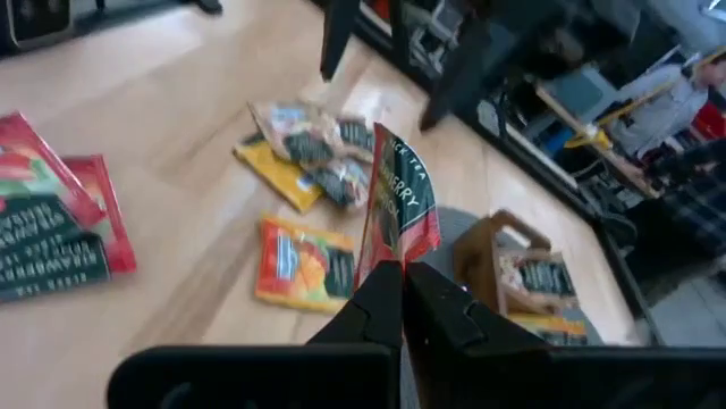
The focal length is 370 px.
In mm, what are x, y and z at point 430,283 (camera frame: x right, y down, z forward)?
(15, 18, 85)

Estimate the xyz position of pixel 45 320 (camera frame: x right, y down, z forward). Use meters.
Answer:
(-0.138, 0.050, 0.158)

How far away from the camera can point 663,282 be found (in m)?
2.062

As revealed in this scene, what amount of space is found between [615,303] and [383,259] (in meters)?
0.598

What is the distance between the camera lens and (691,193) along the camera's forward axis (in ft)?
6.138

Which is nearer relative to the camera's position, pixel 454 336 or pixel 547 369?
pixel 547 369

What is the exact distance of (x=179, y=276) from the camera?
0.202 metres

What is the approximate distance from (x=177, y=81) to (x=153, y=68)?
1.8 cm

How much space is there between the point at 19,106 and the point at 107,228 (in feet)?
0.310

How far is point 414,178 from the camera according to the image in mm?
119

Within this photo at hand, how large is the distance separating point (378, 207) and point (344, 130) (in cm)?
25.9

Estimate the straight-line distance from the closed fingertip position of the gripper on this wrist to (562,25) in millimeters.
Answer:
140

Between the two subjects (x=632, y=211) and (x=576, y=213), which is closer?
(x=576, y=213)

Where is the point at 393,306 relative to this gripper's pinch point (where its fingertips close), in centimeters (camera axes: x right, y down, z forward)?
(-0.5, 0.1, -3.6)

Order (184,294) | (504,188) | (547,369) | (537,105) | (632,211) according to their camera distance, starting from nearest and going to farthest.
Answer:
(547,369), (184,294), (504,188), (632,211), (537,105)

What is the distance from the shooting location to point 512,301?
30.5cm

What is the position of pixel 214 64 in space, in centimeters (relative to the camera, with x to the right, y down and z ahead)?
(-13.7, -13.0, 33.4)

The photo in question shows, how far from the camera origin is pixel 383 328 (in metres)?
0.064

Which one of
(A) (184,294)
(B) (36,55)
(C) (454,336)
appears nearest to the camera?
(C) (454,336)

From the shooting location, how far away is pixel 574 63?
0.186m

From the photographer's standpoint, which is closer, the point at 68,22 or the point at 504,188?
the point at 68,22

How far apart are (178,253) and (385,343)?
0.187 metres

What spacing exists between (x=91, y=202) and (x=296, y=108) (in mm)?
208

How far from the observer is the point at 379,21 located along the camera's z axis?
0.626 meters

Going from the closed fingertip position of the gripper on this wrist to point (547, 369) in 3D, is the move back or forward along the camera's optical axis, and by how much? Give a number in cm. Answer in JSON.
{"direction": "back", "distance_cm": 7.3}

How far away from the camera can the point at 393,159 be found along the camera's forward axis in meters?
0.125

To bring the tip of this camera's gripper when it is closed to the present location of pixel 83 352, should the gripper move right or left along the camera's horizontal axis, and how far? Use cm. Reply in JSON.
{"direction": "left", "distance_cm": 13.3}
